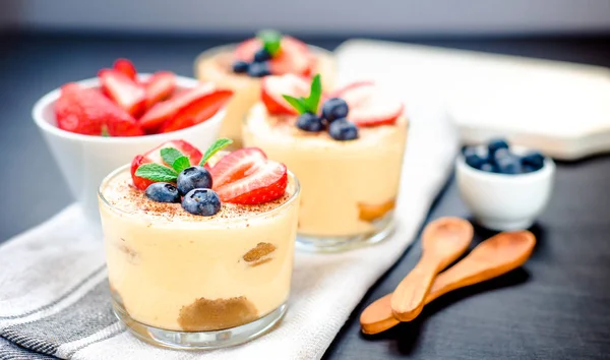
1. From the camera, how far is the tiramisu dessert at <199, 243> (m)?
0.534
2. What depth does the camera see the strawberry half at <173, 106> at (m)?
0.649
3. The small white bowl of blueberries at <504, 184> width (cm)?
5.2
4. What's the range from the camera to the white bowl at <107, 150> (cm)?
62.4
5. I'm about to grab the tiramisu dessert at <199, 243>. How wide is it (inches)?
3.2
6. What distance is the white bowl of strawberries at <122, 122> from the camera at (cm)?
63.6
